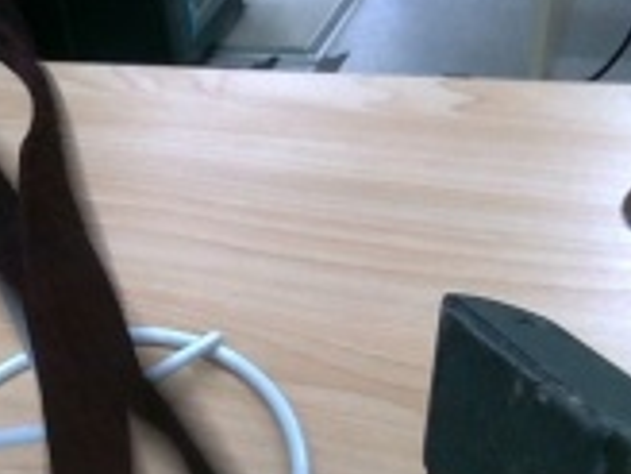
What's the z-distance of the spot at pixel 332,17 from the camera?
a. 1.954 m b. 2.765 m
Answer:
a. 1.954 m
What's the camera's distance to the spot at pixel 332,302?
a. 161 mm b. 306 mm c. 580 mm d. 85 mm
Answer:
b. 306 mm
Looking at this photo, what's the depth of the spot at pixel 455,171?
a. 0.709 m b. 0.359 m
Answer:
b. 0.359 m
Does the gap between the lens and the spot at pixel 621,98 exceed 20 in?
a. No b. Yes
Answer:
a. No
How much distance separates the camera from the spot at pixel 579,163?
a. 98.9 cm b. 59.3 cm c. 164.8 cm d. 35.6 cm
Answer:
d. 35.6 cm
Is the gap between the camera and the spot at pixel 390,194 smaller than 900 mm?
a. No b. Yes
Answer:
b. Yes
